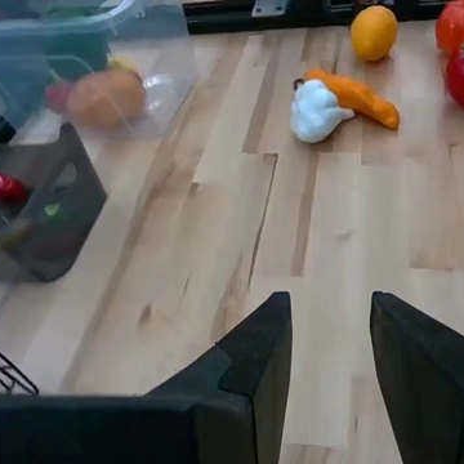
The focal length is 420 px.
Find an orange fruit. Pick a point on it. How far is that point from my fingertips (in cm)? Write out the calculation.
Where the fingertips would meet: pixel (332, 309), depth ≈ 11.0 cm
Orange fruit: pixel (374, 26), depth ≈ 50.6 cm
Ahead = object depth - fingertip depth = 50.6 - 11.0 = 39.6 cm
Right of the fingertips ≈ 8.8 cm
Down from the fingertips ≈ -27.4 cm
Straight-line distance = sqrt(ahead^2 + right^2 + down^2) = sqrt(39.6^2 + 8.8^2 + (-27.4)^2) = 49.0 cm
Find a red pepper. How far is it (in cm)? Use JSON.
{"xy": [4, 187], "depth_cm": 43.6}
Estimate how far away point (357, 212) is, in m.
0.39
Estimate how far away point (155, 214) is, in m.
0.42
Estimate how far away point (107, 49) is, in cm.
40.0
